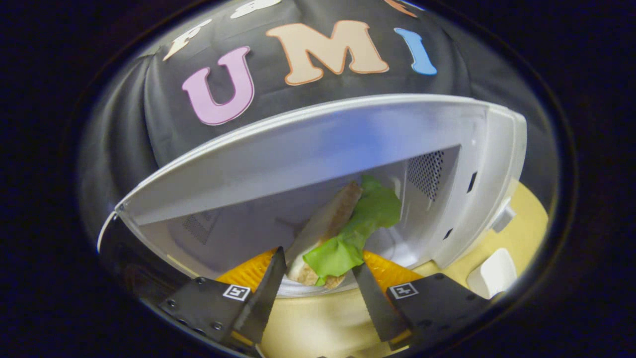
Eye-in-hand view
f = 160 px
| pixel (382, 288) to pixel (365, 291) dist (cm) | 3 |
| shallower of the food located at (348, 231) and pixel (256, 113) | food located at (348, 231) |
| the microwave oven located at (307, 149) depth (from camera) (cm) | 6 |
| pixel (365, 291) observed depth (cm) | 9 |
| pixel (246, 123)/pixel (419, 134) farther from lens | pixel (246, 123) |
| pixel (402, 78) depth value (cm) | 39 |
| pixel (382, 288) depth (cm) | 7 |
